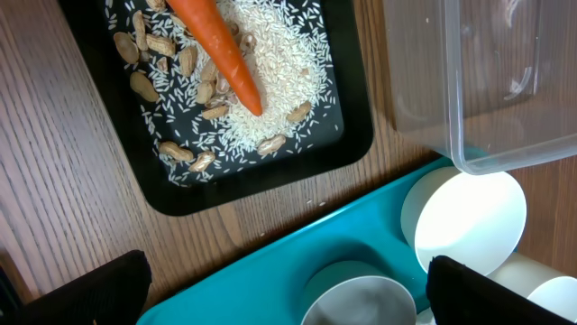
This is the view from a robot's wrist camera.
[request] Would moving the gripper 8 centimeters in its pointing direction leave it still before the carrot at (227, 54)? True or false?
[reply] true
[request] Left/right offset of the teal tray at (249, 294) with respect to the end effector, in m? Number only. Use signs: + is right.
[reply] -0.041
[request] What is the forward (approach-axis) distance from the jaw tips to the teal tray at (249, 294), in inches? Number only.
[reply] 5.5
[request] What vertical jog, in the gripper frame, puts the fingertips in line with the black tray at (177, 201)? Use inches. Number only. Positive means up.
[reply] -2.5
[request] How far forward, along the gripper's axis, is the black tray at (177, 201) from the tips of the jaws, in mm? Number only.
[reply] 132
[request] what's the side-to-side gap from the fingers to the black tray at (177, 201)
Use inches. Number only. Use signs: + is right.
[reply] -3.6
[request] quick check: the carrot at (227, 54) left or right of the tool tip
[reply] left
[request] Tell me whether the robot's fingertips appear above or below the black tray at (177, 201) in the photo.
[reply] below
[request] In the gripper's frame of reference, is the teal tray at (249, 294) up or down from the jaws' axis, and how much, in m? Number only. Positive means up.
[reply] -0.183
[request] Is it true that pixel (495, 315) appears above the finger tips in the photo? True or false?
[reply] false
